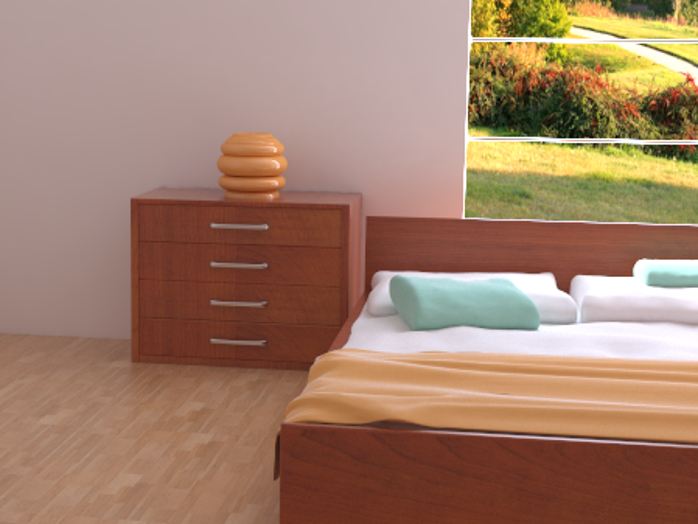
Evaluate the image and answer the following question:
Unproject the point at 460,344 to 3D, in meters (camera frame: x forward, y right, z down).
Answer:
(4.09, 0.33, 0.24)

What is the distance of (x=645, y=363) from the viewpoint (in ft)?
12.3

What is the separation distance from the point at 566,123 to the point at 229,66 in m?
2.52

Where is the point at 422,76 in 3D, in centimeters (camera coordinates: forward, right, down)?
(527, 27, -70)

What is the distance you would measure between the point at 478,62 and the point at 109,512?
4347 mm

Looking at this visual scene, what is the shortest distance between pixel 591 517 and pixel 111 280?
2.84 meters

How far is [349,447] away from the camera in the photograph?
3.21 m

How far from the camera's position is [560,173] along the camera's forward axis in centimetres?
734

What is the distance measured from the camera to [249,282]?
16.6 feet

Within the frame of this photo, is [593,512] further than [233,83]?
No

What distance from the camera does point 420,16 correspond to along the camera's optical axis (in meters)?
5.24

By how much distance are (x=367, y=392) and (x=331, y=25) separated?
7.26 ft

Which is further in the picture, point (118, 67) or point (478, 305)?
point (118, 67)

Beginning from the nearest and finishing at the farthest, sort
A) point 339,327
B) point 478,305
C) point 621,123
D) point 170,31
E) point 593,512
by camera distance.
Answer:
point 593,512
point 478,305
point 339,327
point 170,31
point 621,123

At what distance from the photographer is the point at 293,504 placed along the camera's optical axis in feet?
10.7

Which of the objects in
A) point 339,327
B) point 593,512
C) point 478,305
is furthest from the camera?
point 339,327

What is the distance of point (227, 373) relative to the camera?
4991 millimetres

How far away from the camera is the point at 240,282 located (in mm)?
5050

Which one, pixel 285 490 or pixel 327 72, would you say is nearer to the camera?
pixel 285 490

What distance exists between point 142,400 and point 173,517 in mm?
1183

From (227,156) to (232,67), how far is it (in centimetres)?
44

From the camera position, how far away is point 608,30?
7.21 metres

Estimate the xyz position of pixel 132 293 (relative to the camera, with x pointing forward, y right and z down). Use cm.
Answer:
(510, -81, 12)
